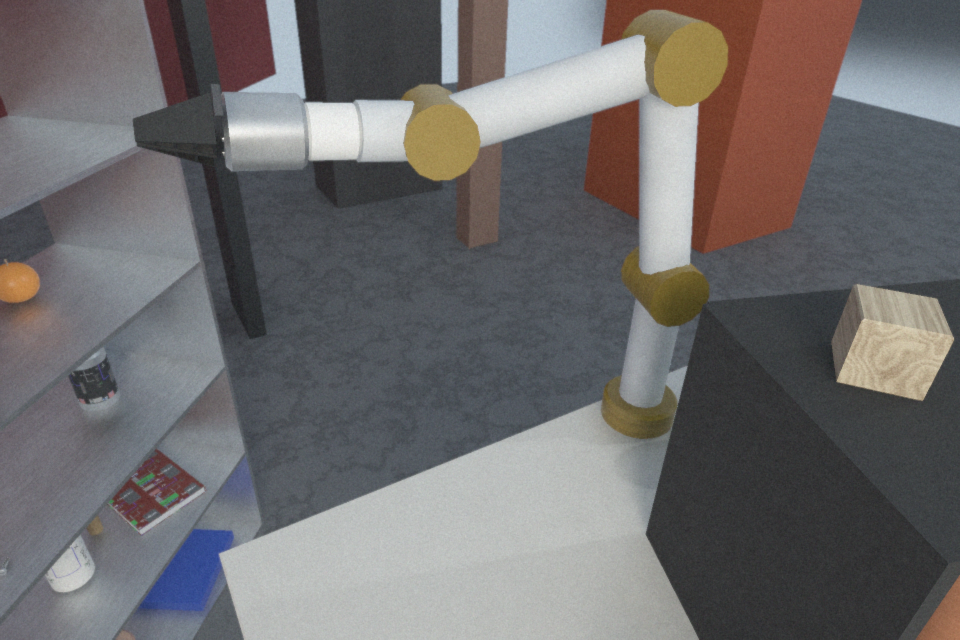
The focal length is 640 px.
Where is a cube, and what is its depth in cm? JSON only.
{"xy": [890, 342], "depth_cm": 38.3}
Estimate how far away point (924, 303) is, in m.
0.40
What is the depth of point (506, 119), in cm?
54.1
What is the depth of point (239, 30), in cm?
461.4
